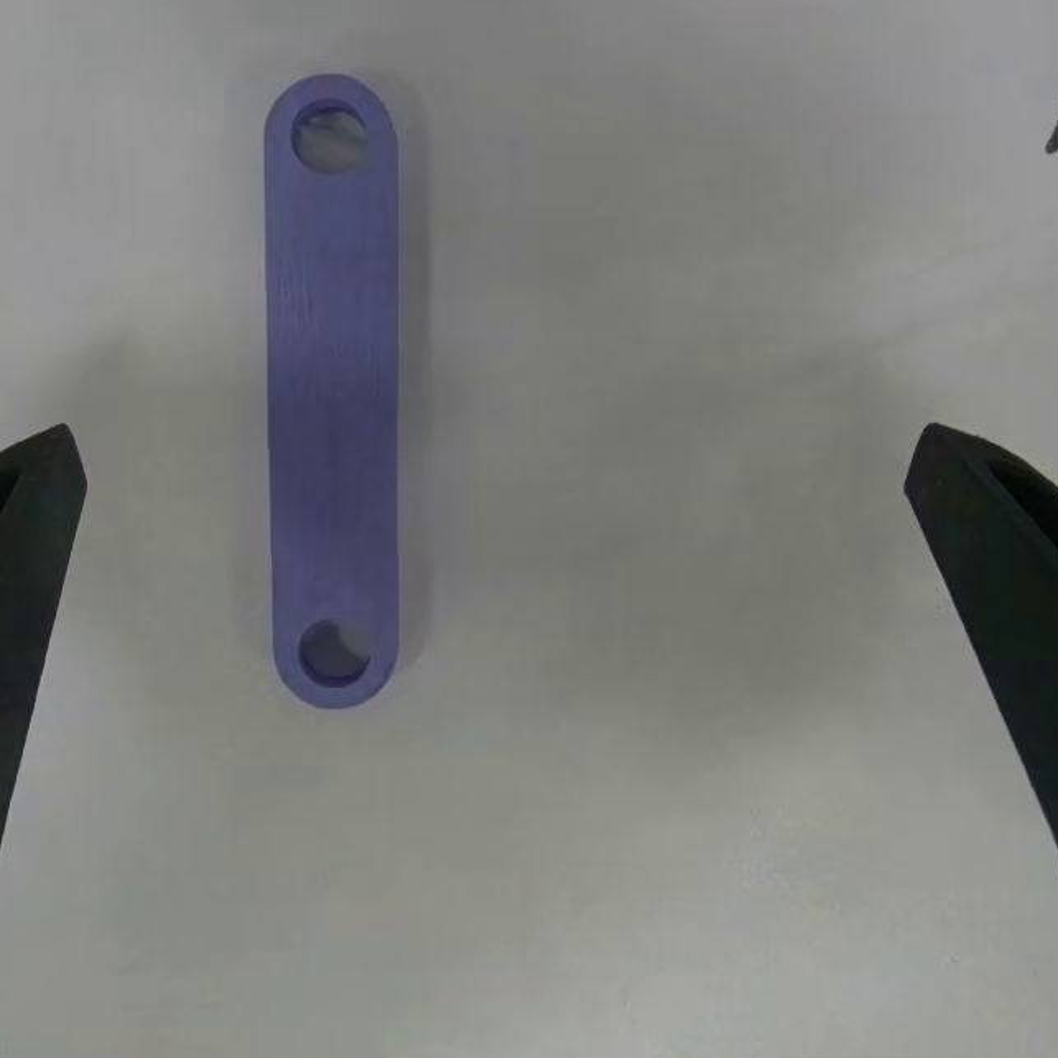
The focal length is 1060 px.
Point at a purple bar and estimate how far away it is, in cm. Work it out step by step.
Position in the image: (334, 392)
Edges: (330, 74), (339, 708)
Span in pixels = √((339 − 330)² + (708 − 74)²) = 634 px
Physical span ≈ 8.8 cm
Depth = focal length × physical span ÷ span in pixels = 1060 × 8.8 ÷ 634 = 14.7 cm
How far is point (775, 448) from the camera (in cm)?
15.7
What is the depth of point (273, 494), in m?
0.150
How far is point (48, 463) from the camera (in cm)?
11.4
